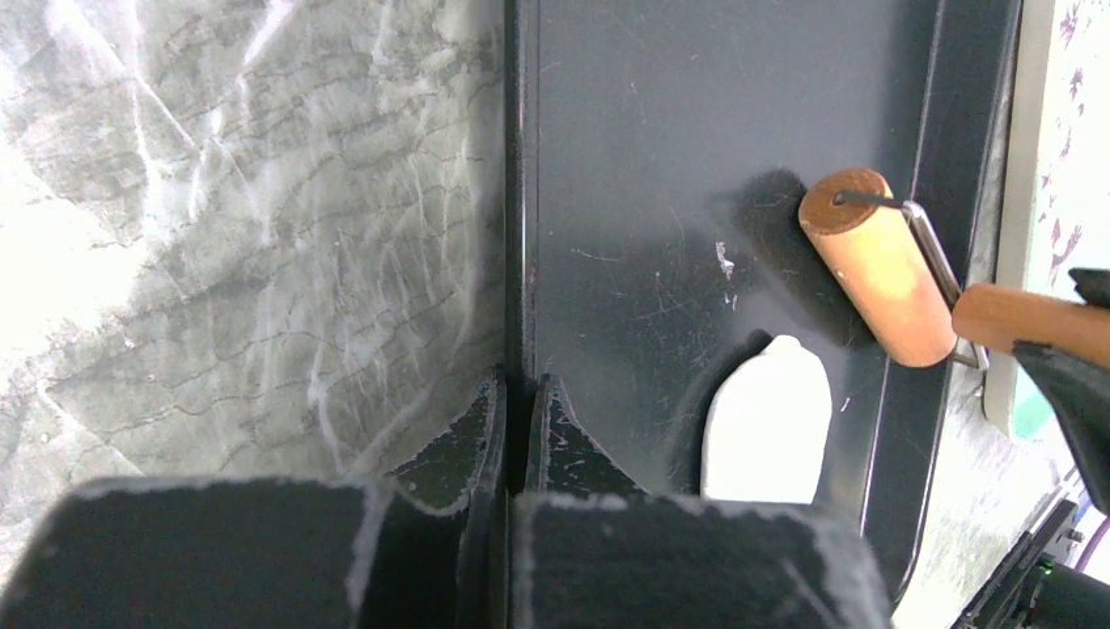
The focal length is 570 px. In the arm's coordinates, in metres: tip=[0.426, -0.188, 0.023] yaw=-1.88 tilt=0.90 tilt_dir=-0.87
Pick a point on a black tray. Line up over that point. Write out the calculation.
Black tray: at (691, 105)
Going straight down, the gripper lands at: (511, 375)
Gap right in the picture ≈ 0.060 m
Gap up in the picture ≈ 0.079 m
Picture right, in the arm's axes = (cos(yaw), sin(yaw)) = (cos(-1.88), sin(-1.88)) = (-0.304, -0.953)
Picture up, in the arm's axes = (-sin(yaw), cos(yaw)) = (0.953, -0.304)
Move = gap right × picture right + gap up × picture up = 0.060 × (-0.304, -0.953) + 0.079 × (0.953, -0.304) = (0.057, -0.081) m
New position = tip + move = (0.426, -0.188) + (0.057, -0.081) = (0.483, -0.269) m
Distance to move = √(0.057² + (-0.081)²) = 0.099 m
Already lined up (within 0.02 m)? 0.099 ≥ 0.02, so no
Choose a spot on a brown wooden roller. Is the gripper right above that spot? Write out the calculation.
Brown wooden roller: at (858, 232)
Going straight down, the gripper lands at: (511, 375)
Gap right in the picture ≈ 0.120 m
Gap up in the picture ≈ 0.041 m
Picture right, in the arm's axes = (cos(yaw), sin(yaw)) = (cos(-1.88), sin(-1.88)) = (-0.304, -0.953)
Picture up, in the arm's axes = (-sin(yaw), cos(yaw)) = (0.953, -0.304)
Move = gap right × picture right + gap up × picture up = 0.120 × (-0.304, -0.953) + 0.041 × (0.953, -0.304) = (0.003, -0.127) m
New position = tip + move = (0.426, -0.188) + (0.003, -0.127) = (0.429, -0.315) m
Distance to move = √(0.003² + (-0.127)²) = 0.127 m
Lined up (within 0.02 m)? 0.127 ≥ 0.02, so no
